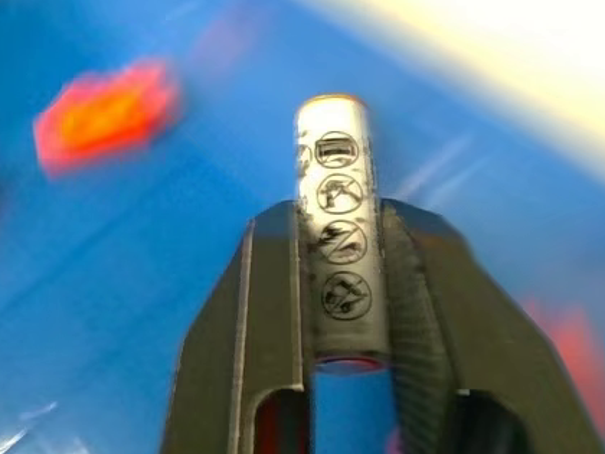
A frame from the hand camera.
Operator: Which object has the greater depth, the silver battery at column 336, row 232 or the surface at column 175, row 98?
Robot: Farther: the surface at column 175, row 98
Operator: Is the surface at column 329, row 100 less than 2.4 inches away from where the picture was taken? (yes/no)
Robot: No
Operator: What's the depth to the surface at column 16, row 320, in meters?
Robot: I'd estimate 0.129 meters.
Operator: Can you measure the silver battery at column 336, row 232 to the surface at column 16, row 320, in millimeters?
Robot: That's roughly 84 millimeters.
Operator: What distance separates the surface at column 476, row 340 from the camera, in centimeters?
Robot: The surface at column 476, row 340 sits about 6.5 centimeters away.
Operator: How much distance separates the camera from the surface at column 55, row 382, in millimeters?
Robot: Estimated at 123 millimeters.
